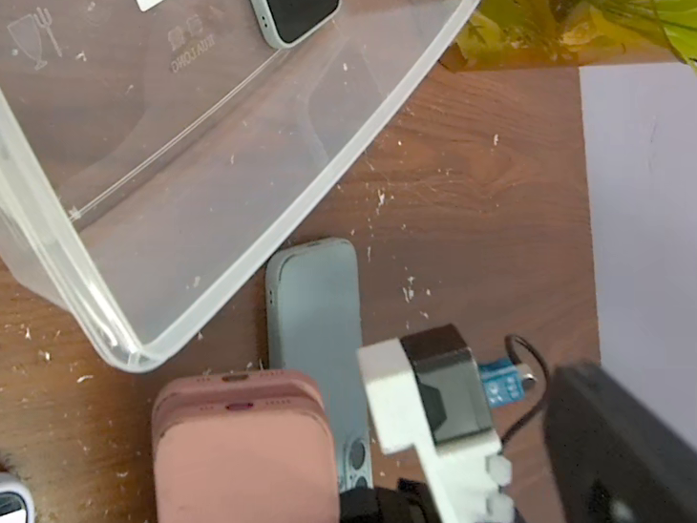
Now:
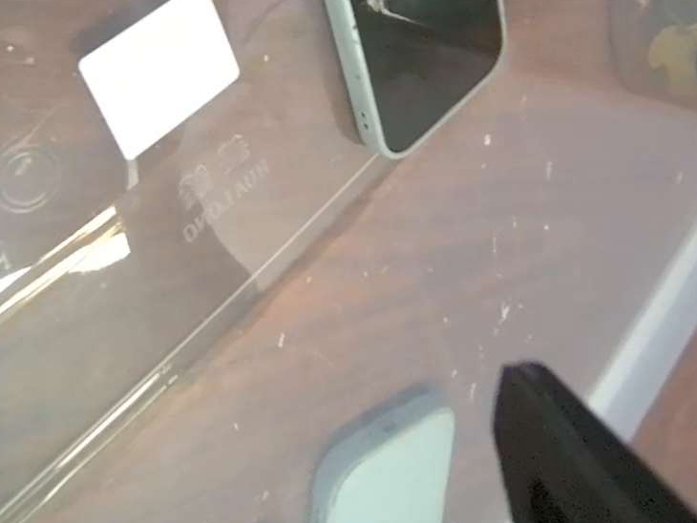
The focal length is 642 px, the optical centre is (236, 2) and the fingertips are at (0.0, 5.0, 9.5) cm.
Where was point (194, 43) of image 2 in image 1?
out of view
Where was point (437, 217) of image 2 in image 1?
[320, 106]
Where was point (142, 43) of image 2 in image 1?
out of view
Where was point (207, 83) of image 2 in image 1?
out of view
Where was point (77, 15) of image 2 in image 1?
out of view
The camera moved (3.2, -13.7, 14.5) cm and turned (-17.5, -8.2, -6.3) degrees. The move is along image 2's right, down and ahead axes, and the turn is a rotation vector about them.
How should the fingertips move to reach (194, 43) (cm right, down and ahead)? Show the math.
In image 1: out of view, so can't triangulate
Estimated depth: about 18.3 cm
Right of the camera = (x - centre x) * depth / focal length = (194 - 236) * 18.3 / 642 = -1.2 cm
Down from the camera = (y - centre y) * depth / focal length = (43 - 2) * 18.3 / 642 = 1.2 cm
Offset = (right, down, depth) - fingertips = (-1.2, 1.2, 18.3) - (0.0, 5.0, 9.5) = (-1.2, -3.8, 8.8) cm
Would the fingertips close on that exact spot? no
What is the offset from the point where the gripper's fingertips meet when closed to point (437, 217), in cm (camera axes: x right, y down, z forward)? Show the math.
In image 1: (320, 106)
Lens distortion: small
With the camera's turn undone = (320, 106) rotated by (17.5, 8.2, 6.3) degrees = (414, -77)
Shift in y = -77 - 217 = -294 px
Pixels from centre = -77 - 2 = -79 px
Depth = (focal length * move down - pixels from centre * move ahead) / shift = (642 * (-13.7) - (-79) * 14.5) / (-294) = (-8795.4 - (-1145.5)) / (-294) = -7649.9 / (-294) = 26.0 cm
Right of the camera: about 8.1 cm
Down from the camera: about 8.1 cm
Offset = (right, down, depth) - fingertips = (8.1, 8.1, 26.0) - (0.0, 5.0, 9.5) = (8.1, 3.1, 16.5) cm
Would the fingertips close on that exact spot? no
